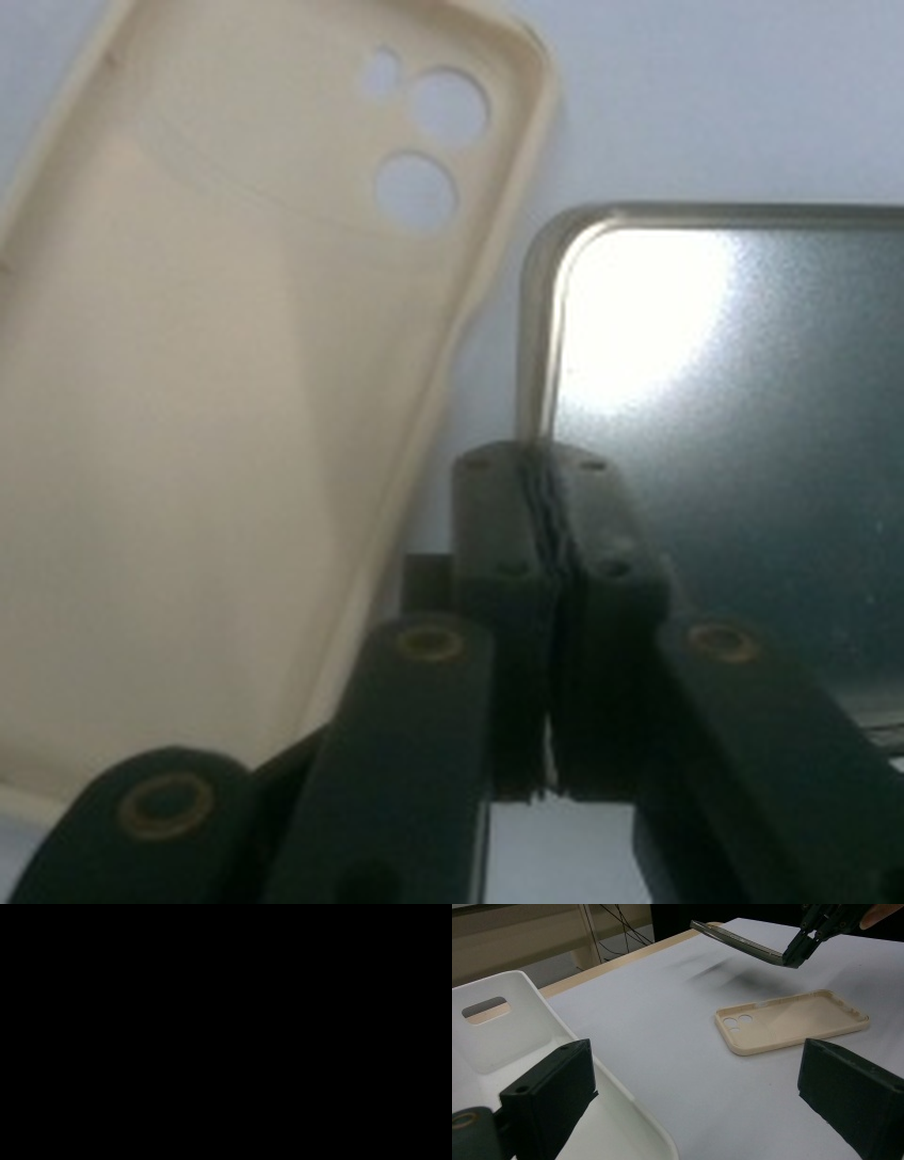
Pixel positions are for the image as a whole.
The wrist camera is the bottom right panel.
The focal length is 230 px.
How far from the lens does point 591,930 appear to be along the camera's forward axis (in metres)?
1.576

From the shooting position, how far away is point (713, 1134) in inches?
7.55

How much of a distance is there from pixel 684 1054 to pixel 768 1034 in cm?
10.4

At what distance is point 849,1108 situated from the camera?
0.236ft

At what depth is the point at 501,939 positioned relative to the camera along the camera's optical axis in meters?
1.300

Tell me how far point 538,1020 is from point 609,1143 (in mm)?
168

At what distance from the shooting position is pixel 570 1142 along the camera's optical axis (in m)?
0.196

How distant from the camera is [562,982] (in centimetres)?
47.9

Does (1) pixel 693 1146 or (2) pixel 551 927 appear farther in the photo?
(2) pixel 551 927

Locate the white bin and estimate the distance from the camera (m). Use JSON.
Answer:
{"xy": [506, 1037], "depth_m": 0.255}

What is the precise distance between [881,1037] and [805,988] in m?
0.121

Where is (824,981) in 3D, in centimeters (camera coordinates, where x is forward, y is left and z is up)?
(36.1, -23.0, 8.0)

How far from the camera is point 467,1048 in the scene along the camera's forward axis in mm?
236

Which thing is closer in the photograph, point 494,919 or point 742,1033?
point 742,1033

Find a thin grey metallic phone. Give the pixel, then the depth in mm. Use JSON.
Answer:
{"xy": [740, 941], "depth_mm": 317}

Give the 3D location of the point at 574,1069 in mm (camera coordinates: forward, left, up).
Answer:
(80, 35, -13)

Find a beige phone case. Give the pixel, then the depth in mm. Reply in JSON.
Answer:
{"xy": [793, 1022], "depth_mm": 292}

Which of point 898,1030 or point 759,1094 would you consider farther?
point 898,1030

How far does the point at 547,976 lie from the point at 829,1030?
2282 mm

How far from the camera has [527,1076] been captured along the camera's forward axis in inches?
2.61
